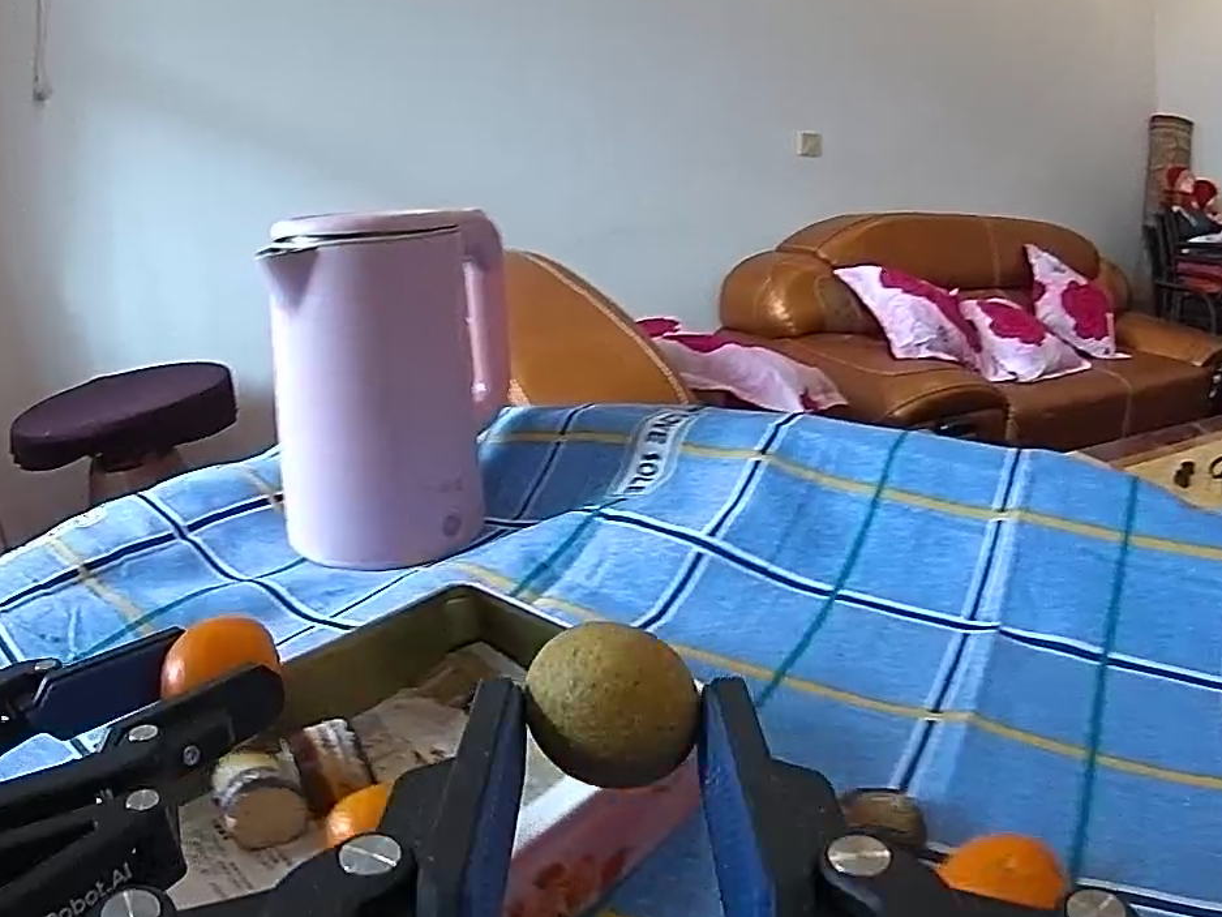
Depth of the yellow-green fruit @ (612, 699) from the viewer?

Close to 11.2 cm.

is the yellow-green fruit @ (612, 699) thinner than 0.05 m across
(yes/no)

yes

